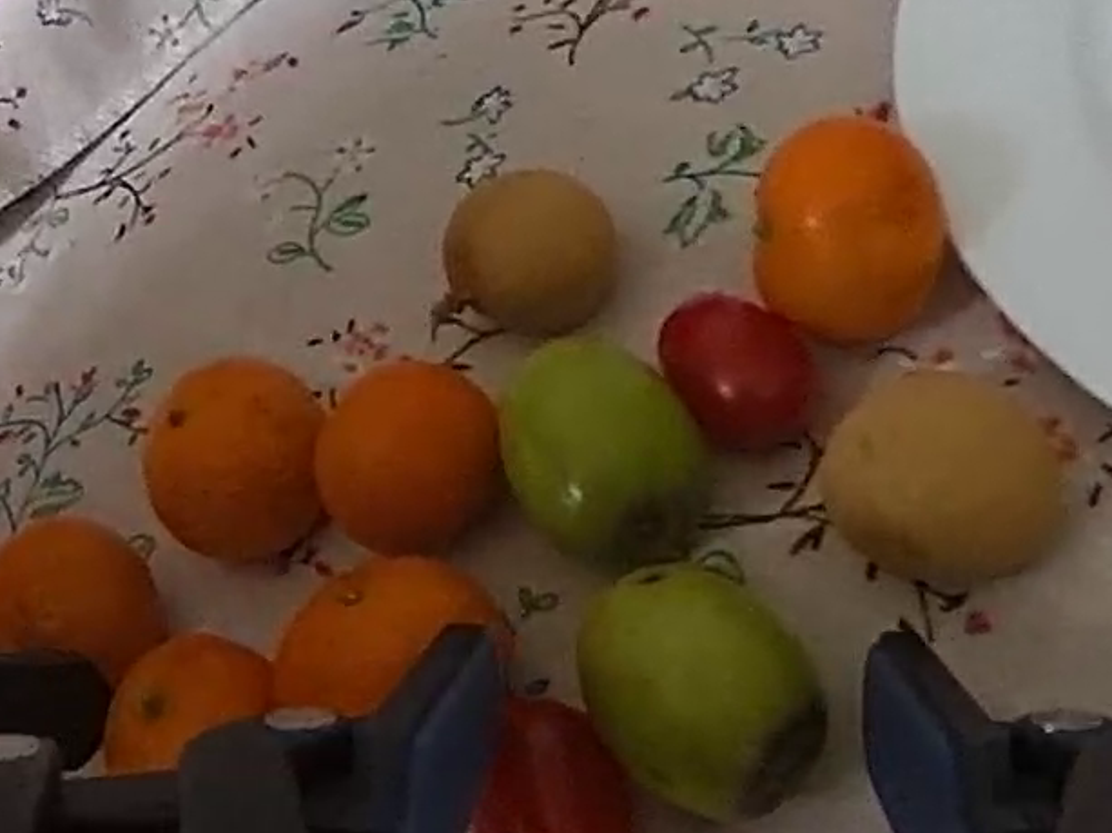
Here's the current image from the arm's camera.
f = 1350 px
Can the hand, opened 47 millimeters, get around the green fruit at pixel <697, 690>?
yes
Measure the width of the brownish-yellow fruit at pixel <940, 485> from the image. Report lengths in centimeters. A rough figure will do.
~3 centimeters
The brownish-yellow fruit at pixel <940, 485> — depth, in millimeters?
~164 millimeters
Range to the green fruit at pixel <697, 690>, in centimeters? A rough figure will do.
~15 centimeters
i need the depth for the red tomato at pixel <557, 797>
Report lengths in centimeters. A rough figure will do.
~16 centimeters
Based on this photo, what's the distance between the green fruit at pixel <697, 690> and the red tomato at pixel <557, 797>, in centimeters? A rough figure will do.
~2 centimeters
